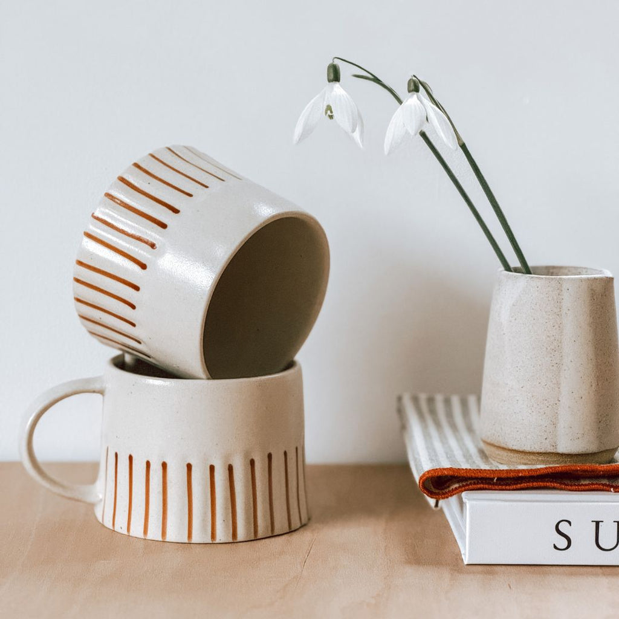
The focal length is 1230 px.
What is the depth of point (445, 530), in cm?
54.7
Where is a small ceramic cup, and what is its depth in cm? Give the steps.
Pixel: (189, 454)
Opposite edges: (21, 437), (303, 466)
Span in the image = √((303 − 21)² + (466 − 437)²) = 283 px
Real span ≈ 12.1 cm
Depth = focal length × real span / span in the image = 1230 × 12.1 / 283 = 52.6 cm
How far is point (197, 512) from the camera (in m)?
0.523
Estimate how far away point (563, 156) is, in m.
0.619
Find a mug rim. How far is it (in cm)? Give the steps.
Pixel: (194, 381)
Opposite edges: (107, 369), (298, 371)
Span in the image = √((298 − 107)² + (371 − 369)²) = 191 px
Real span ≈ 8.2 cm
Depth = focal length × real span / span in the image = 1230 × 8.2 / 191 = 52.8 cm
